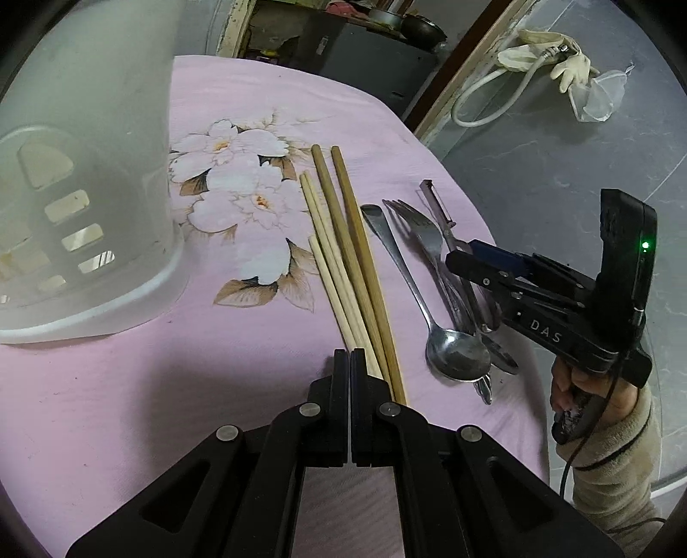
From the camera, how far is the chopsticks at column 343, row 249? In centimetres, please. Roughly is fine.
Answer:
About 17 cm.
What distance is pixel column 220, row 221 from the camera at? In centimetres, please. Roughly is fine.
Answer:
About 14 cm.
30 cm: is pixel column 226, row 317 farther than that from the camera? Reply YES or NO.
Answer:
NO.
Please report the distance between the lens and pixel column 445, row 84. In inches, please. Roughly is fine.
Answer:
About 26 in.
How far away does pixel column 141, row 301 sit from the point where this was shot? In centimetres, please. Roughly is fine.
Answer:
About 9 cm.
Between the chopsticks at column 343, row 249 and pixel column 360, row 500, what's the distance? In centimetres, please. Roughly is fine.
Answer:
About 15 cm.
